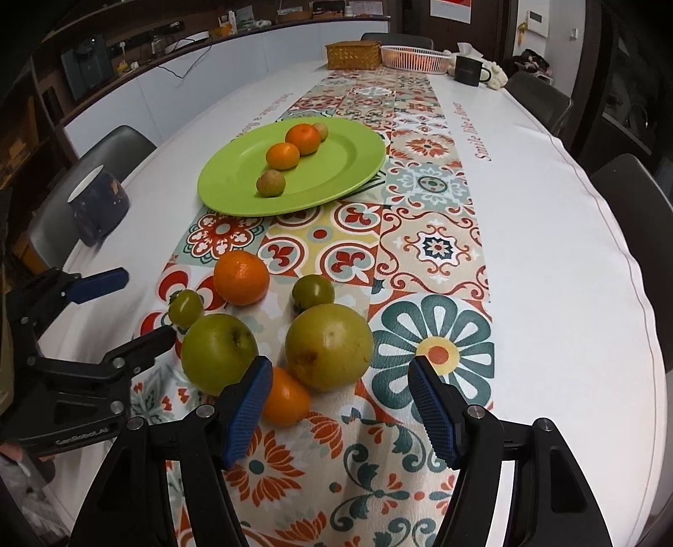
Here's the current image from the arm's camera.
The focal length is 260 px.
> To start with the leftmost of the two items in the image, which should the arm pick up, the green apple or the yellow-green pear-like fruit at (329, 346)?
the green apple
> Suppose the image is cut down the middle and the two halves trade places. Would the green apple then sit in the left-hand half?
no
